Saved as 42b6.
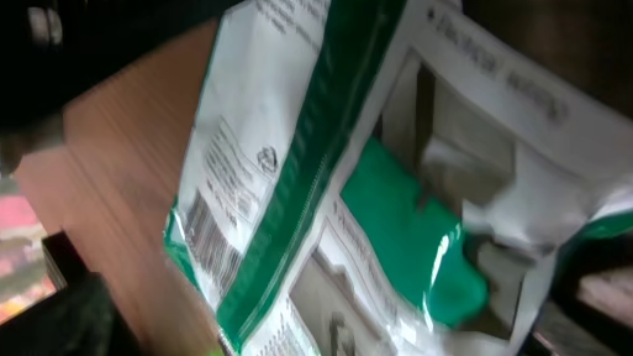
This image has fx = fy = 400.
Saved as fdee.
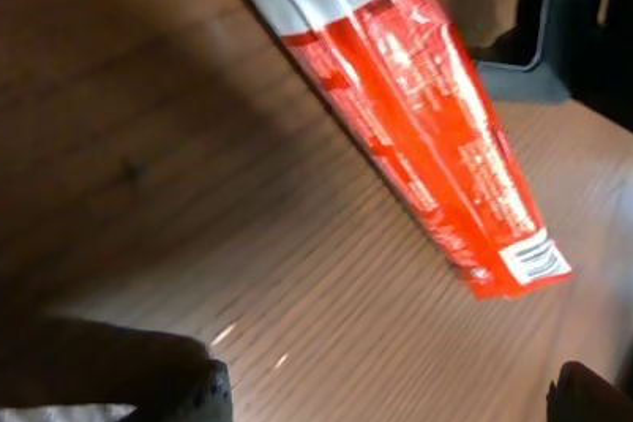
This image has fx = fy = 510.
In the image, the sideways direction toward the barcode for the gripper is right.
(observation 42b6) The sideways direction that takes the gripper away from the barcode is right.
